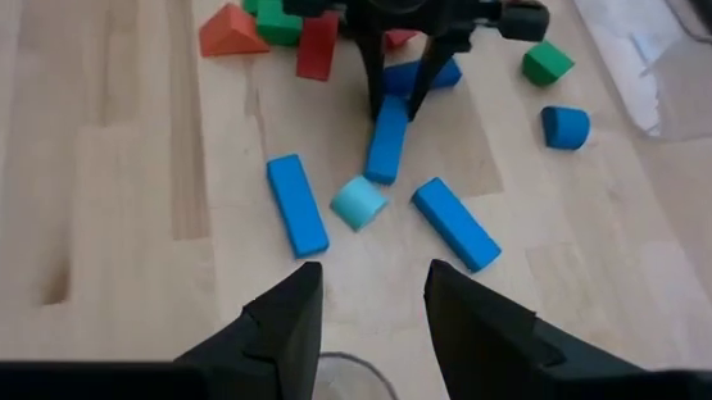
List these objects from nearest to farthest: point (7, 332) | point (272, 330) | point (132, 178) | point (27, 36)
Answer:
point (272, 330), point (7, 332), point (132, 178), point (27, 36)

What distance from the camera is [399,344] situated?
0.948ft

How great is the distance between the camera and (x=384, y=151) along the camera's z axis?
329 mm

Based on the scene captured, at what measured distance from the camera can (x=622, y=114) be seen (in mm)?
402

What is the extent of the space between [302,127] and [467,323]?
282mm

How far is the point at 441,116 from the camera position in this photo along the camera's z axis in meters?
0.368

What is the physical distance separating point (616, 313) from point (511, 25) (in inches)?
9.03

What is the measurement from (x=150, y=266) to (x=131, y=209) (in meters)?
0.045

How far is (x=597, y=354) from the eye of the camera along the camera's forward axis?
0.209ft

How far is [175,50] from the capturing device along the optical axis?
0.350 metres

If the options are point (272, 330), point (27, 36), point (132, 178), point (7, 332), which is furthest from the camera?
point (27, 36)

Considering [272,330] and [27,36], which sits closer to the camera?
[272,330]

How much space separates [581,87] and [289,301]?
420 millimetres

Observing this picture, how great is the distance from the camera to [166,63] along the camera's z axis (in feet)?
1.129

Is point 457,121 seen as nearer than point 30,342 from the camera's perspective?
No

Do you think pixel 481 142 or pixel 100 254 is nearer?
pixel 100 254

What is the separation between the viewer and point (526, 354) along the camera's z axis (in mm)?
62

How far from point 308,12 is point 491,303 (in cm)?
27.2

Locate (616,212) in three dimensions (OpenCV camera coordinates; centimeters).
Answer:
(22.0, 1.0, 35.9)

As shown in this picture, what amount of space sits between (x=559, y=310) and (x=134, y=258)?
1.024 ft

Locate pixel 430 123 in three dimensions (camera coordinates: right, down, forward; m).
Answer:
(0.064, -0.066, 0.363)

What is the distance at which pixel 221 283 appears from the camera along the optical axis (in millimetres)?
285

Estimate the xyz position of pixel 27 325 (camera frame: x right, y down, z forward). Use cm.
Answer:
(-21.0, 8.0, 25.6)
